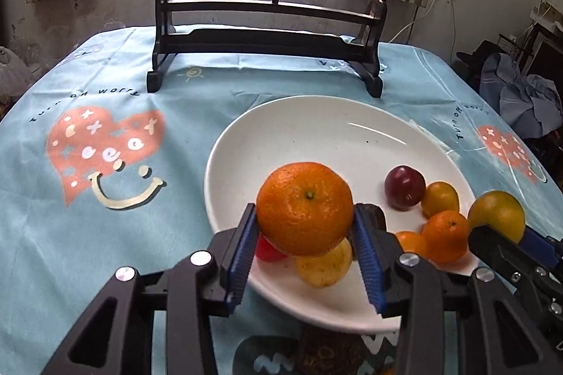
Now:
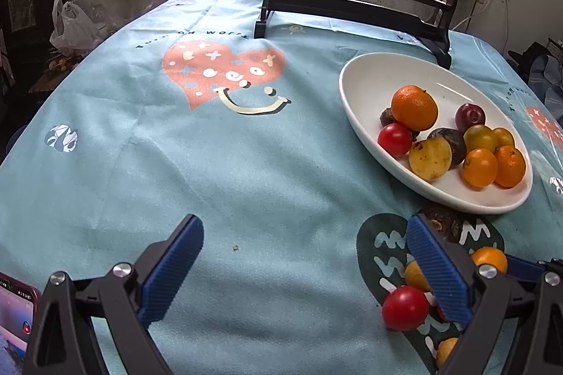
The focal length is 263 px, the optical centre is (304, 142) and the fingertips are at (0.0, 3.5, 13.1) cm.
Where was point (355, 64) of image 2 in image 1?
[238, 125]
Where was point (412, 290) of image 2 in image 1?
out of view
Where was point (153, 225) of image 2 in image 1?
[45, 339]
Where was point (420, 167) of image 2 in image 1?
[304, 275]
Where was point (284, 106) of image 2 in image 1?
[157, 191]
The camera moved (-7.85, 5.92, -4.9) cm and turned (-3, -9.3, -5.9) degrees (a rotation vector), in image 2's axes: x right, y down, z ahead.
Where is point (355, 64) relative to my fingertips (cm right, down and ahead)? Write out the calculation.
In image 1: (238, 125)
Lens distortion: small
Corrected for the turn = (238, 125) rotated by (3, 9.3, 5.9) degrees = (284, 107)
Parallax in x = 284 - 355 = -71 px
Pixels from centre = 284 - 304 = -20 px
Depth = (focal length × move right - pixels from centre × move ahead) / parallax = (263 × (-7.85) - (-20) × (-4.9)) / (-71) = (-2064.55 - 98) / (-71) = -2162.55 / (-71) = 30.5 cm
Right of the camera ≈ 6.2 cm
Down from the camera ≈ -9.5 cm
Offset = (right, down, depth) - fingertips = (6.2, -9.5, 30.5) - (0.0, 3.5, 13.1) = (6.2, -13.0, 17.4) cm
Between the fingers? no
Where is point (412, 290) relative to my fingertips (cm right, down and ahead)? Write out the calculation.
In image 1: out of view, so can't triangulate
Depth ≈ 13.6 cm
Right of the camera ≈ 6.8 cm
Down from the camera ≈ 9.3 cm
Offset = (right, down, depth) - fingertips = (6.8, 9.3, 13.6) - (0.0, 3.5, 13.1) = (6.8, 5.8, 0.5) cm
Between the fingers? no
